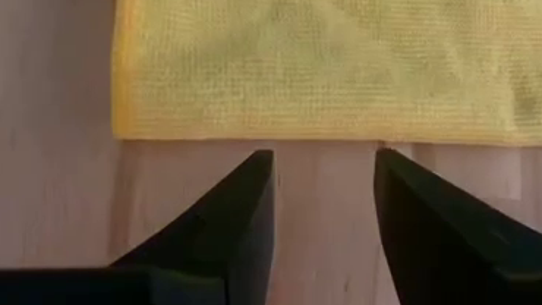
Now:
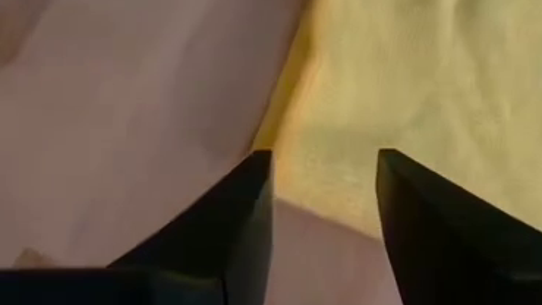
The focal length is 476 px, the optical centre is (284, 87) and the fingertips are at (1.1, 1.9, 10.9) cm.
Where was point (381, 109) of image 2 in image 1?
[227, 16]
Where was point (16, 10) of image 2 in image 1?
out of view
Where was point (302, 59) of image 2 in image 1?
out of view
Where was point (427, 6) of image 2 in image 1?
out of view
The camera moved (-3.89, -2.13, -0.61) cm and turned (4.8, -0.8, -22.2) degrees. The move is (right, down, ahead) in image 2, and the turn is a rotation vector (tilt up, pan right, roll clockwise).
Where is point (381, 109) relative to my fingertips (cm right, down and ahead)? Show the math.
Same point in image 1: (227, 16)
Lens distortion: small
Without the rotation = (227, 16) rotated by (-4.8, 0.8, 22.2) degrees = (257, 41)
Parallax in x = 257 - 381 = -124 px
Pixels from centre = 257 - 284 = -27 px
Depth = (focal length * move right - pixels from centre * move ahead) / parallax = (476 * (-3.89) - (-27) * (-0.61)) / (-124) = (-1851.64 - 16.47) / (-124) = -1868.11 / (-124) = 15.1 cm
Right of the camera = (x - centre x) * depth / focal length = (381 - 284) * 15.1 / 476 = 3.1 cm
Down from the camera = (y - centre y) * depth / focal length = (109 - 87) * 15.1 / 476 = 0.7 cm
From the fingertips = (right, down, depth) - fingertips = (3.1, 0.7, 15.1) - (1.1, 1.9, 10.9) = (2.0, -1.2, 4.2) cm
Is that point where the fingertips would close? no
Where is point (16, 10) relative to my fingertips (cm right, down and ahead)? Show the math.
Same point in image 1: out of view, so can't triangulate
Depth by eye ≈ 12.9 cm
Right of the camera = (x - centre x) * depth / focal length = (16 - 284) * 12.9 / 476 = -7.3 cm
Down from the camera = (y - centre y) * depth / focal length = (10 - 87) * 12.9 / 476 = -2.1 cm
From the fingertips = (right, down, depth) - fingertips = (-7.3, -2.1, 12.9) - (1.1, 1.9, 10.9) = (-8.4, -4.0, 2.0) cm
Is that point where the fingertips would close? no
